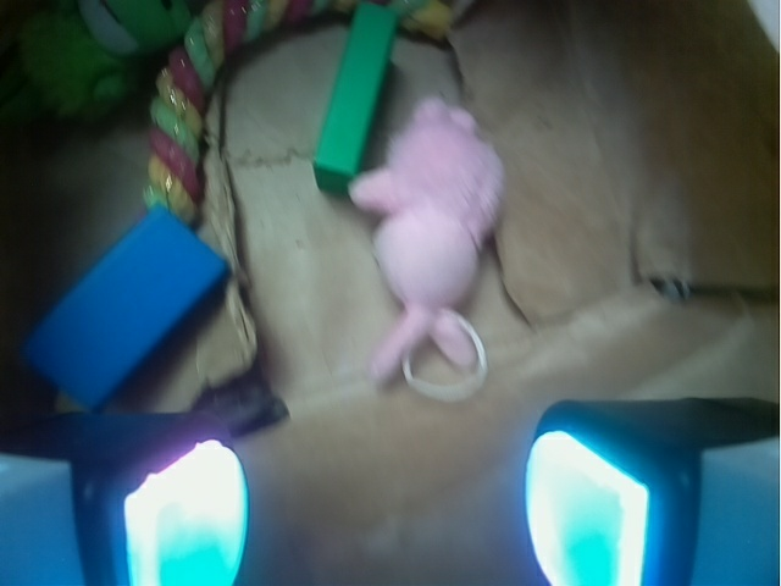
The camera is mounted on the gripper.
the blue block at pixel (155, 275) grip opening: 3.0 cm.
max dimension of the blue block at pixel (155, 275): 6.4 cm.
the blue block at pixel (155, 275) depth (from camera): 12.7 cm.
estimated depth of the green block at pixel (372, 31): 13.6 cm.
